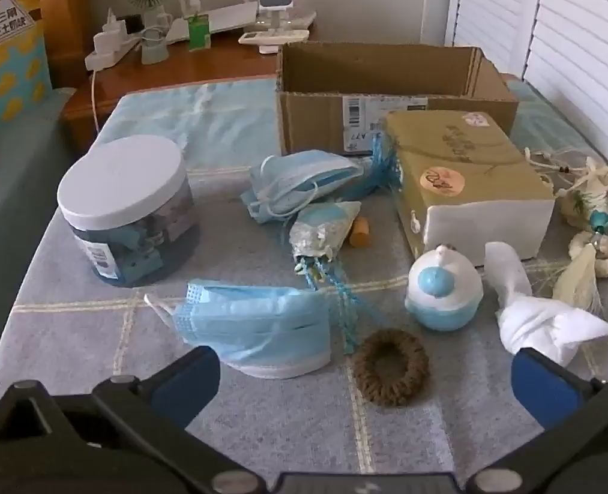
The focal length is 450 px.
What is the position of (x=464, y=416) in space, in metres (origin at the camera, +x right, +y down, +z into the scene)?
(0.087, 0.095, 0.226)

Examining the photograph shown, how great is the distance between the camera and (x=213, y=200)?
1.256 feet

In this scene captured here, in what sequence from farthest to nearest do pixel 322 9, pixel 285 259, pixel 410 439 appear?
pixel 322 9 > pixel 285 259 > pixel 410 439

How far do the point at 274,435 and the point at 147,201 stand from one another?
6.44 inches

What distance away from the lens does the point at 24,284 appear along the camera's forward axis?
1.072 ft

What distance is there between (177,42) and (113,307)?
2.542 feet

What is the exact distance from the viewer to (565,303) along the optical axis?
25.9 cm

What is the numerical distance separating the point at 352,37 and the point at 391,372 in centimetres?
99.2

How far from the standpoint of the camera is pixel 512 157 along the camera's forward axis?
305 mm

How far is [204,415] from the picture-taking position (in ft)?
0.794

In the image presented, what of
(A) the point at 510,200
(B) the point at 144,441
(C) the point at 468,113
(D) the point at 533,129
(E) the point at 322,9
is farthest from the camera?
(E) the point at 322,9

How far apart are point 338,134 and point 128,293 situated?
0.743 feet

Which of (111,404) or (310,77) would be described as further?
(310,77)

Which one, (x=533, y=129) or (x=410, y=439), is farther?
(x=533, y=129)

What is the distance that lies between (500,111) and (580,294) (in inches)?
7.61

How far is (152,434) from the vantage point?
0.074 meters

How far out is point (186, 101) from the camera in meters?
0.533

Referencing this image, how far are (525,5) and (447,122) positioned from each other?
1.287 feet

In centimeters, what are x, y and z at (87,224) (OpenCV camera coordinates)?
(-14.6, -1.5, 27.5)

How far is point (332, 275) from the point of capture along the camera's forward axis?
0.946 ft

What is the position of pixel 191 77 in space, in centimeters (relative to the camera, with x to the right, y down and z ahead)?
(-20.7, -29.7, 74.0)

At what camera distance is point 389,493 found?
56 mm

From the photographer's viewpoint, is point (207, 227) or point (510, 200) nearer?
point (510, 200)
